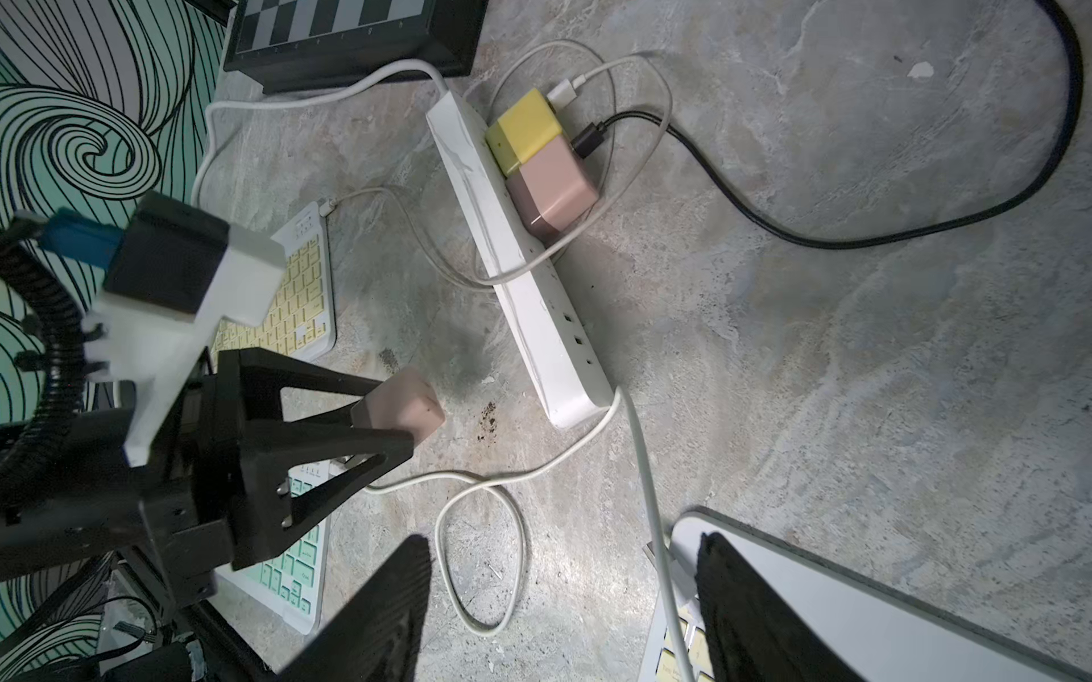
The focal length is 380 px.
- What width must the gripper clear to close on the pink charger block at 551,190? [inches]
- 1.8 inches
- Of the pink charger block at 551,190 and the power strip, which sits deeper in the scene?
- The pink charger block
